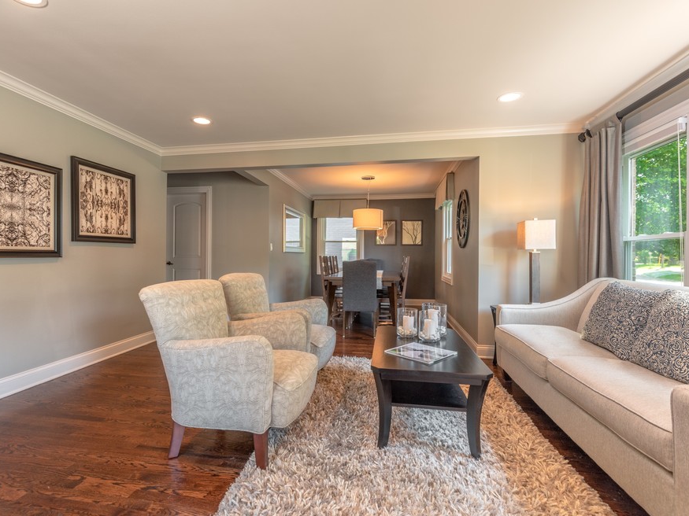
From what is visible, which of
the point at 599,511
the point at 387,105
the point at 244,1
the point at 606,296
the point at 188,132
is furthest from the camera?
the point at 188,132

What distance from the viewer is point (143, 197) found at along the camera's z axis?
376cm

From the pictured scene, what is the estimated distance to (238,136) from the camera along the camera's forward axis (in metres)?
3.63

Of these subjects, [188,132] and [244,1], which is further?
[188,132]

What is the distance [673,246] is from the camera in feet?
8.16

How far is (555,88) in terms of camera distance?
104 inches

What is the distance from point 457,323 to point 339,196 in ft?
12.7

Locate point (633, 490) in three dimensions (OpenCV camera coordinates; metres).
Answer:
(1.07, 0.87, 1.31)

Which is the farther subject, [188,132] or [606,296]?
[188,132]

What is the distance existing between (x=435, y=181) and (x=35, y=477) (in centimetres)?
593

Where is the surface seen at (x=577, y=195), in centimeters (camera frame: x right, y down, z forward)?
(225, -61, 339)

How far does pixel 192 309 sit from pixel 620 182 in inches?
131

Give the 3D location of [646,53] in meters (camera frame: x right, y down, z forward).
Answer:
(1.89, -1.28, 2.21)

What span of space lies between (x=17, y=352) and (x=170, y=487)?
2.02m

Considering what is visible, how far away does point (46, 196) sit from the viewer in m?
2.68

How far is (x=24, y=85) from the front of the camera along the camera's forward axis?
8.14 feet

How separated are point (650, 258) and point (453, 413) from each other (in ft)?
6.57

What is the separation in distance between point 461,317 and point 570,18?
3236 millimetres

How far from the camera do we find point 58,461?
5.38ft

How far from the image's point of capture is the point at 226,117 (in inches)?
123

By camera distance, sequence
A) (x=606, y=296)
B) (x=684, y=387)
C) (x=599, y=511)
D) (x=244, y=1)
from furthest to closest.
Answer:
(x=606, y=296)
(x=244, y=1)
(x=599, y=511)
(x=684, y=387)

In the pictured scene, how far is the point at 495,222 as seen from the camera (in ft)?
11.5

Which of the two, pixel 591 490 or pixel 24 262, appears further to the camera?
pixel 24 262
